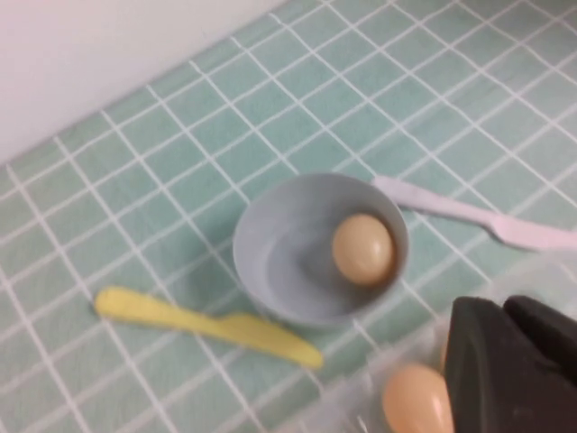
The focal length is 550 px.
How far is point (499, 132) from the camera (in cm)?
47.6
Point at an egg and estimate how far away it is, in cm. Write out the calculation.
Position in the image: (363, 247)
Endpoints: (362, 214), (362, 285)
Span in pixels = 285 − 214 = 71 px
True span ≈ 5.4 cm
Depth = focal length × true span / span in pixels = 550 × 5.4 / 71 = 41.8 cm
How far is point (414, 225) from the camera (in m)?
0.437
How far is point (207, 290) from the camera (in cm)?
43.0
